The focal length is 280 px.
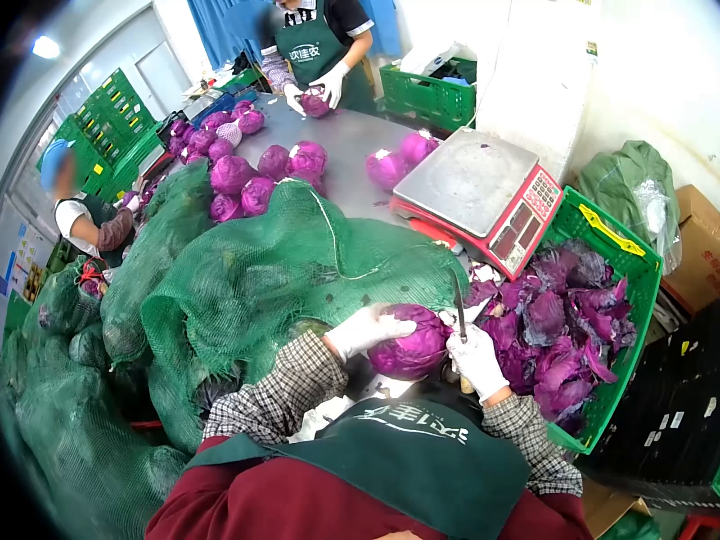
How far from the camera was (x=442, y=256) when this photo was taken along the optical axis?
19.04 inches

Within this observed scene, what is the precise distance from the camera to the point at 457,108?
1.117 metres

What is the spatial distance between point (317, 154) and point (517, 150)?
532mm

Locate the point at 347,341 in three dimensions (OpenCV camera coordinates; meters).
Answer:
(-0.018, 0.098, 0.373)

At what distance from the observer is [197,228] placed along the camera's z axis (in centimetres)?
61.6

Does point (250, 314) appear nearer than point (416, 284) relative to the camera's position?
Yes

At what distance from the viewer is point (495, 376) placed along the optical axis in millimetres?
339

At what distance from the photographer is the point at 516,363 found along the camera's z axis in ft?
1.654

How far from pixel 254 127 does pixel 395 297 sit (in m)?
1.022

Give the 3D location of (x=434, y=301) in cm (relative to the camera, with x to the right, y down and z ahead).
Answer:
(14.3, 6.0, 51.6)

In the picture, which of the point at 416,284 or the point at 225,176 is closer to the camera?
the point at 416,284

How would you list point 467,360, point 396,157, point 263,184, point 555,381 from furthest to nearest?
1. point 263,184
2. point 396,157
3. point 555,381
4. point 467,360

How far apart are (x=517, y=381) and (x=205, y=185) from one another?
1085 millimetres

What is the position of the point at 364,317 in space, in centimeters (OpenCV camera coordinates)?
(0.6, 7.2, 42.1)

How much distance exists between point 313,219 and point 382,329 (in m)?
0.252

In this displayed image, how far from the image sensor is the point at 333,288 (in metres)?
0.598

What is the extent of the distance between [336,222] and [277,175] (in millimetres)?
372

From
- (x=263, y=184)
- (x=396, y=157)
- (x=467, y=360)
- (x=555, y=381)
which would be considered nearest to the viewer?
(x=467, y=360)

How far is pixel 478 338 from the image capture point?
0.366m

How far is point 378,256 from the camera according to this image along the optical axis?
21.62 inches

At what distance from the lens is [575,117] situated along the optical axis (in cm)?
71.6

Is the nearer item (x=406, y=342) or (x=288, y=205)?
(x=406, y=342)

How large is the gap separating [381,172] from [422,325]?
0.401 meters
